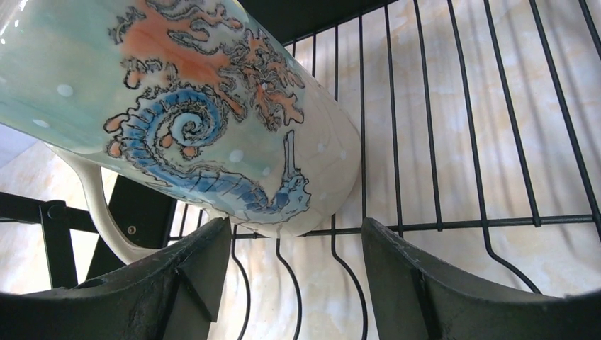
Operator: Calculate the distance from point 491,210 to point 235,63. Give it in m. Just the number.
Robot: 0.135
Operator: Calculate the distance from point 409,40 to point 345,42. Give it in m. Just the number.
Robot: 0.050
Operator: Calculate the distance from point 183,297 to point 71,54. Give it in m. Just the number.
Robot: 0.071
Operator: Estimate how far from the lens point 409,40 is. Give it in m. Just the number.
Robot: 0.202
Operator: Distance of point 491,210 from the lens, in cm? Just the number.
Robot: 14.8
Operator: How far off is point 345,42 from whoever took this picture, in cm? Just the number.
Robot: 23.2
